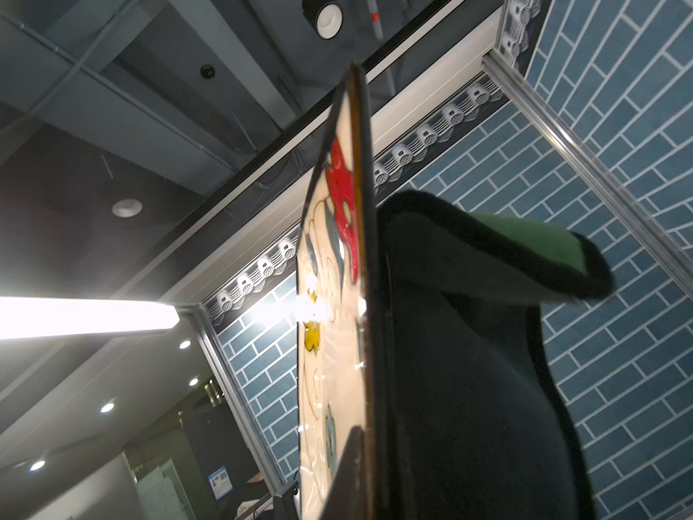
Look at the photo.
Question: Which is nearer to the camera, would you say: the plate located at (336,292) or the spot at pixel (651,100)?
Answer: The plate located at (336,292)

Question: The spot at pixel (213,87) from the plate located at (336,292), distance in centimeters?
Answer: 232.9 cm

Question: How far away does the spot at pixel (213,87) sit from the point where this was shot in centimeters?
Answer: 201.8 cm

